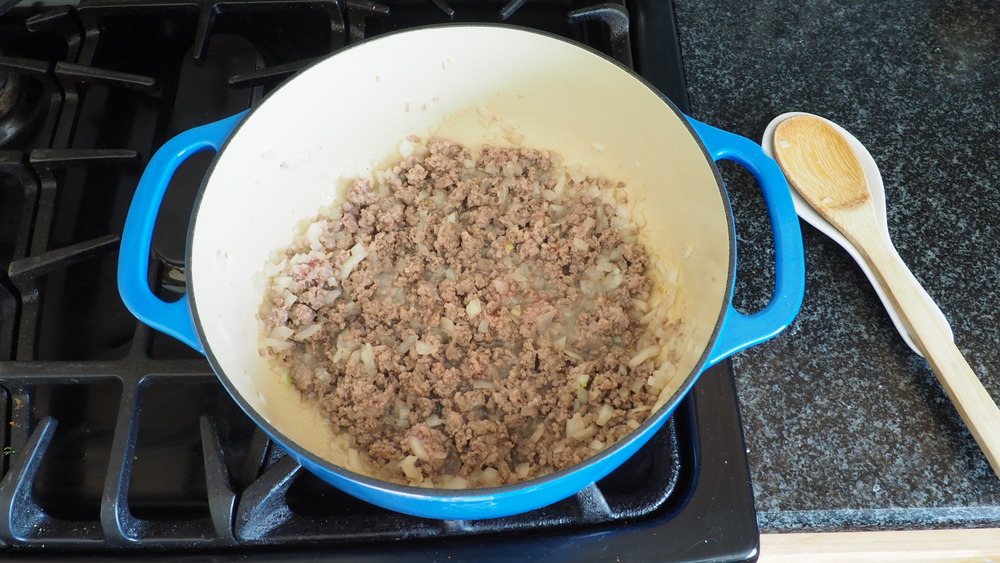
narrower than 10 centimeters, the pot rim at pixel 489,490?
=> no
